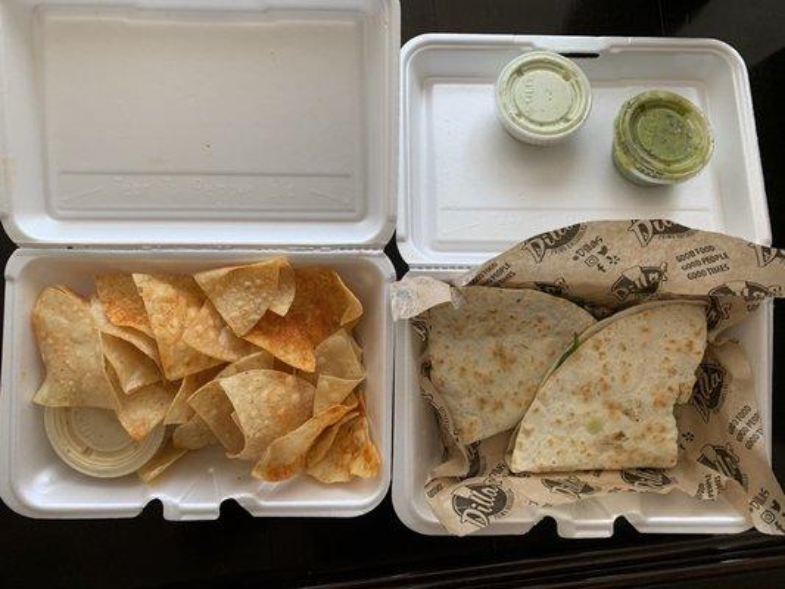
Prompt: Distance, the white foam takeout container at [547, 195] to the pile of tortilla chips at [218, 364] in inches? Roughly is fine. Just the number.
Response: 9

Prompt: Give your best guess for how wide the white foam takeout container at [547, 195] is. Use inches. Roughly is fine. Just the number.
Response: 10

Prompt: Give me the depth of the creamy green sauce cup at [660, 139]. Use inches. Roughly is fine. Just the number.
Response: 29

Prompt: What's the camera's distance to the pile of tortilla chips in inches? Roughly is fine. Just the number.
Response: 28

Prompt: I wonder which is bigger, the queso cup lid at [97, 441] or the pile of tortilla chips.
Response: pile of tortilla chips

